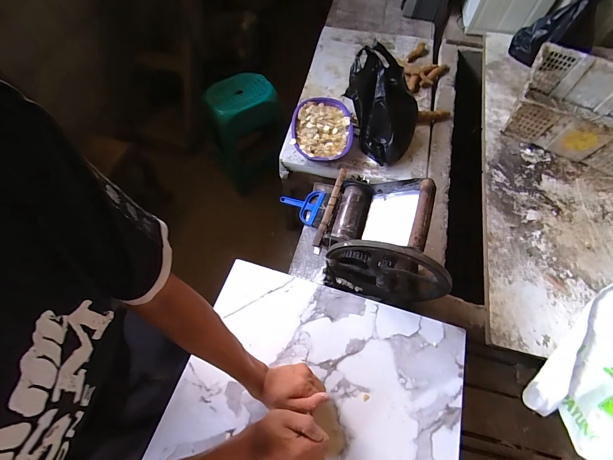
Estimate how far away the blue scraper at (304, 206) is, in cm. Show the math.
Edges: (279, 198), (324, 198)
Actual span: about 14.8 cm
Span in the image = 324 - 279 = 45 px
Focal length: about 290 px
Distance = focal length * actual span / span in the image = 290 * 14.8 / 45 = 95.4 cm
